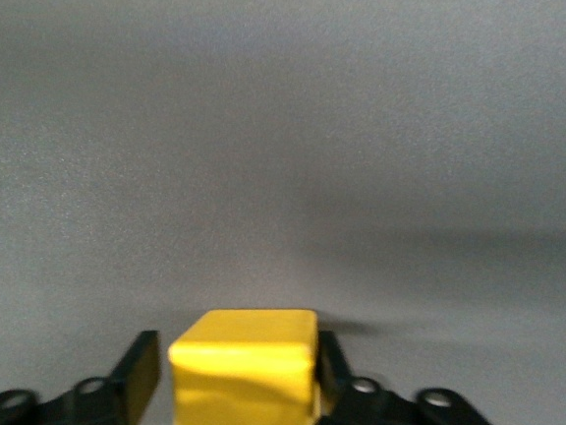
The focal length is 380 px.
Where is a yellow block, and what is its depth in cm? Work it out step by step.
Position in the image: (244, 363)
Edge pixels: (174, 381), (313, 381)
Apparent size = 313 − 174 = 139 px
Real size ≈ 4.5 cm
Depth = focal length × real size ÷ apparent size = 380 × 4.5 ÷ 139 = 12.3 cm
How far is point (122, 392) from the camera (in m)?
0.118
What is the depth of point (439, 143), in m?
0.169
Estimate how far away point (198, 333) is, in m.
0.138
